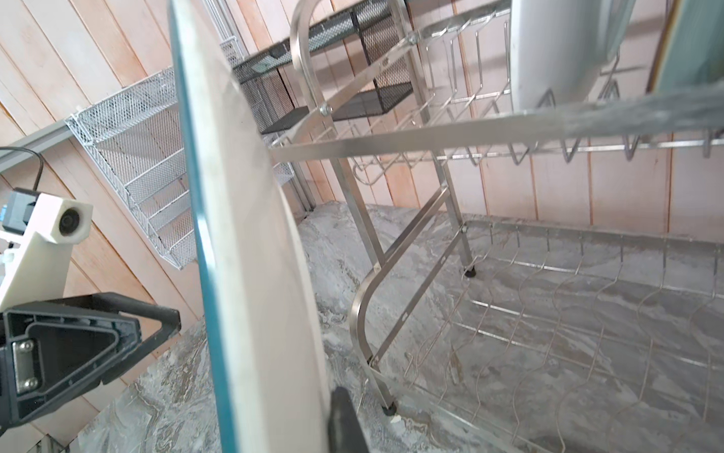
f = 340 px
How far back from the lens is the spot at column 210, row 450? Use cm. Format: JSON
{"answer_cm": 46.0}
For this image, determine the depth of the spot at column 567, row 290. Use cm. Format: JSON
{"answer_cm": 47.8}
At what distance from the camera does the spot at column 373, row 439 appear? Use cm. Format: JSON
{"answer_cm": 40.8}
How far is the spot at column 373, row 439 located from the spot at column 210, row 450? Use cm. Format: JSON
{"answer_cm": 23.9}
Distance between the spot at column 574, row 278 and the spot at column 72, row 54 please
Use cm. Format: JSON
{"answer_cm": 87.9}
